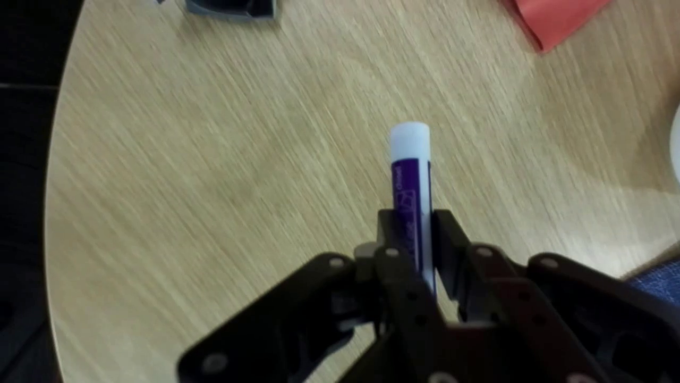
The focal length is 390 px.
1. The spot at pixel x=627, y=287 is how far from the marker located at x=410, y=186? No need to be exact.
around 80 millimeters
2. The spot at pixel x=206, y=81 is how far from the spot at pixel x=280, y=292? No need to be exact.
around 150 millimeters
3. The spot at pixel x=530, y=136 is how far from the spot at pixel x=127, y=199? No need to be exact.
around 239 millimeters
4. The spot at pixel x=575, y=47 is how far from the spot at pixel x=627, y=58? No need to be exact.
around 32 millimeters
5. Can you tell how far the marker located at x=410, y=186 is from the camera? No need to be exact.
around 163 millimeters
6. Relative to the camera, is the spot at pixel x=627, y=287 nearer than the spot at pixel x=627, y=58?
yep
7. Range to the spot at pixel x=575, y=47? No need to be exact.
around 222 millimeters
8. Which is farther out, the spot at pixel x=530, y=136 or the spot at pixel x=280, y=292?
the spot at pixel x=530, y=136
